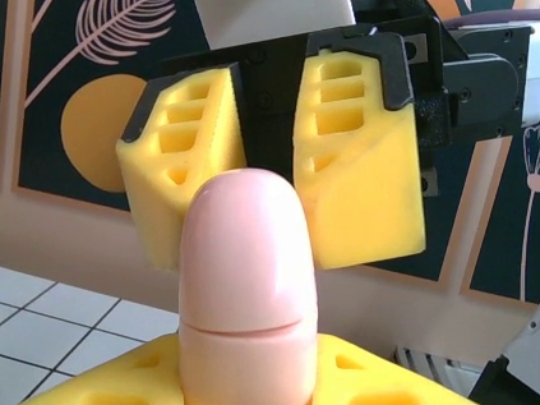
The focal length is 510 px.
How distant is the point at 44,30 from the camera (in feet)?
2.37

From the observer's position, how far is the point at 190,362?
70mm

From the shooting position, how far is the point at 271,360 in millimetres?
68

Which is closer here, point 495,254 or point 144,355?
point 144,355

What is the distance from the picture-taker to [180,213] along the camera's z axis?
0.326ft

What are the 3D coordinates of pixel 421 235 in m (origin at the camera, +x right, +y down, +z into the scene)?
(0.032, 0.007, 0.111)

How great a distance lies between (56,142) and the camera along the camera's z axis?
758mm

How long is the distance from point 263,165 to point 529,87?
179mm

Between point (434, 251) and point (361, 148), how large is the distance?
672mm

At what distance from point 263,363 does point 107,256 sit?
76.4 cm

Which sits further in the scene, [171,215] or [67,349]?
[67,349]

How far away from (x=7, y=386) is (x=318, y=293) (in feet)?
1.42

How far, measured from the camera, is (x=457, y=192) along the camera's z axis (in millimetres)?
712

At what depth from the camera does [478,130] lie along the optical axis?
260mm

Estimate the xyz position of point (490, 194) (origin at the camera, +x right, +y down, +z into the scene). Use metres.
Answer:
(0.299, -0.011, 0.708)

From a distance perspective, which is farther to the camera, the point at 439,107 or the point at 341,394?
the point at 439,107

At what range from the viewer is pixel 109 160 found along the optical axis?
2.481 ft

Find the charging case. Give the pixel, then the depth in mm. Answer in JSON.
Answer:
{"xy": [248, 321], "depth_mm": 67}
